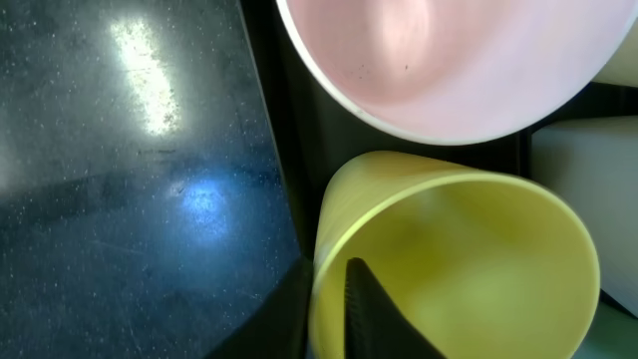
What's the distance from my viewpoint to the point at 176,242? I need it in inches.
~6.6 inches
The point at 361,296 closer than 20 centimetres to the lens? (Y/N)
Y
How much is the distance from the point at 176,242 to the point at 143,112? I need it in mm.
~67 millimetres
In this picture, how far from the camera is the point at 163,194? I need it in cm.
~16.0 centimetres
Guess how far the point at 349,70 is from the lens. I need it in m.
~0.142 metres
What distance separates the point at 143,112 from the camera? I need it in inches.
~5.9 inches
